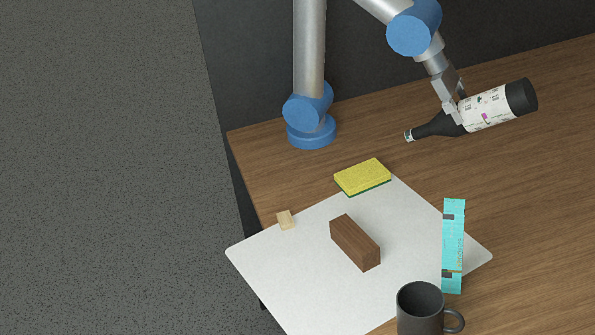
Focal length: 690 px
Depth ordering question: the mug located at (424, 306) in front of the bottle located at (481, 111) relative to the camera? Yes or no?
yes
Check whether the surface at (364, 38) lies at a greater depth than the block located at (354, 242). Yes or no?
yes
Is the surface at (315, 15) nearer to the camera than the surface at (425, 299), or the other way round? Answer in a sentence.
Looking at the surface at (425, 299) and the surface at (315, 15), what sits nearer the lens is the surface at (425, 299).
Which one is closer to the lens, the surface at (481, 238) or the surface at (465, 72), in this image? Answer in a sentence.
Out of the surface at (481, 238) and the surface at (465, 72), closest to the camera is the surface at (481, 238).
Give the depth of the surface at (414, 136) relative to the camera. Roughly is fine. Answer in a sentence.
The surface at (414, 136) has a depth from the camera of 1.6 metres.
